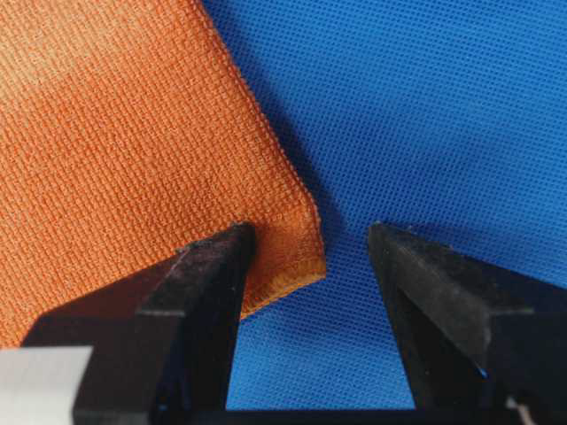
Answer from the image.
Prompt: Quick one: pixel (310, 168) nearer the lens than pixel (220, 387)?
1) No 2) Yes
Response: 1

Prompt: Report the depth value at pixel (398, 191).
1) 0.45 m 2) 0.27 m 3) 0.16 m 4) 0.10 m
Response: 3

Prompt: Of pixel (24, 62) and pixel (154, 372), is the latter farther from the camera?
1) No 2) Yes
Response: 1

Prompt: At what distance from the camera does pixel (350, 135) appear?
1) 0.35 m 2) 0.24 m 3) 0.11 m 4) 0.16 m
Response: 4

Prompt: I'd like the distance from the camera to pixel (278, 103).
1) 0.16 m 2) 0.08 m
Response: 1

